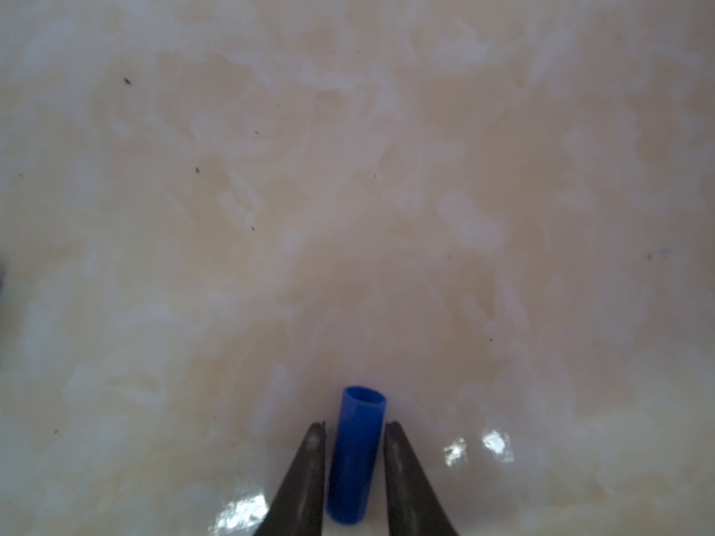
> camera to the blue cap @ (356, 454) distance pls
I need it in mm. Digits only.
90
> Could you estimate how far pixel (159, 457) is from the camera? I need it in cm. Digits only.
9.9
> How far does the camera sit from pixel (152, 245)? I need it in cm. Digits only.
10.3
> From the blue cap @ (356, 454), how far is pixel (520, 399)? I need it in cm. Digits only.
5.7
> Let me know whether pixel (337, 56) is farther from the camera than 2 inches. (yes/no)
yes
